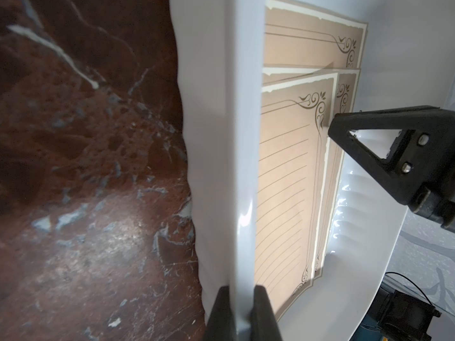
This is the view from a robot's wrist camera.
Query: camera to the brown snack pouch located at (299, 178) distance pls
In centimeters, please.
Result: I don't see the brown snack pouch anywhere in the frame.
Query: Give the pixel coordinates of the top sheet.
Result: (289, 183)
